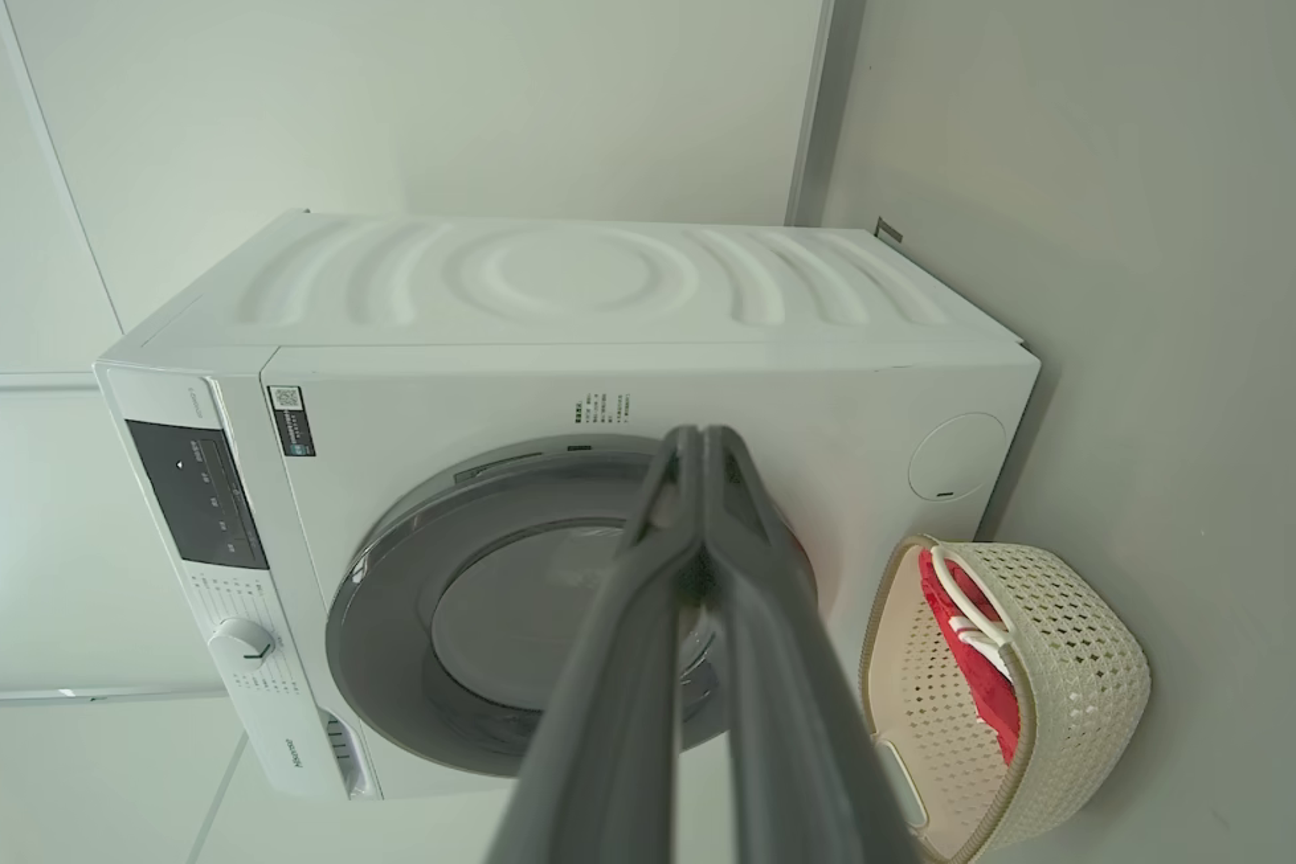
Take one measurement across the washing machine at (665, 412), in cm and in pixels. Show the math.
Physical size: about 73.8 cm
Edges: (176, 571), (981, 311)
Apparent size = sqrt((981 - 176)^2 + (571 - 311)^2) = 846 px
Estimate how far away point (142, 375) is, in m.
0.442
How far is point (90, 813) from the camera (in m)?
1.076
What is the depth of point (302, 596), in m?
0.554
